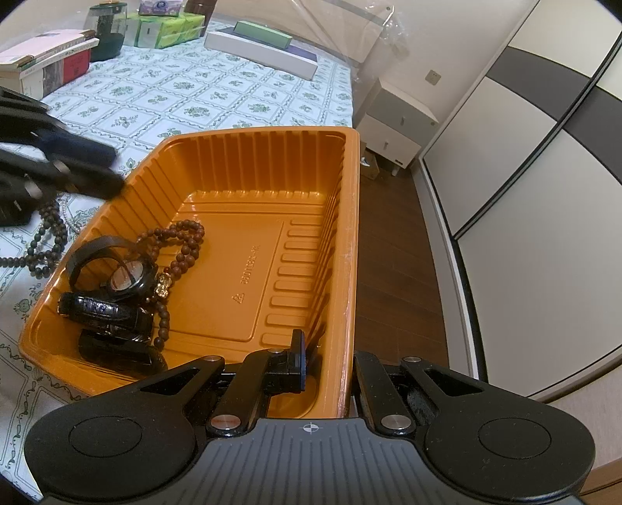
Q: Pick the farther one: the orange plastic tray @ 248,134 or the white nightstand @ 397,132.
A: the white nightstand
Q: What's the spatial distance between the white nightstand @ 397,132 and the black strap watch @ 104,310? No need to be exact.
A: 172 cm
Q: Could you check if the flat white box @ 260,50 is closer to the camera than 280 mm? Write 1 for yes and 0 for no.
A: 0
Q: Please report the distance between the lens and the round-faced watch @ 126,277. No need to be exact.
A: 18 cm
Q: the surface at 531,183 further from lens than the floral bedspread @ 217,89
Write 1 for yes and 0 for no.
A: 1
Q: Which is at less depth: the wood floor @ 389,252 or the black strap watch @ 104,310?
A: the black strap watch
